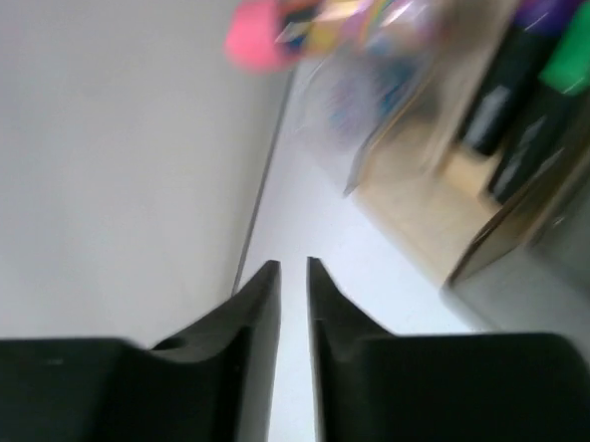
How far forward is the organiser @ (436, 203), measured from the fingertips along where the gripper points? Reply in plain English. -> In the gripper's forward direction, the gap from the tips to the organiser @ (436, 203) measures 103 mm.
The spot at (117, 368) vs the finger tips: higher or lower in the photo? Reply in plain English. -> The spot at (117, 368) is lower in the photo.
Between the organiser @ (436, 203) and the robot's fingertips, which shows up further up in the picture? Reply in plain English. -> In the picture, the organiser @ (436, 203) appears further up.
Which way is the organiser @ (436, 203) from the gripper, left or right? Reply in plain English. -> To grasp the organiser @ (436, 203), the jaws have to slide right.
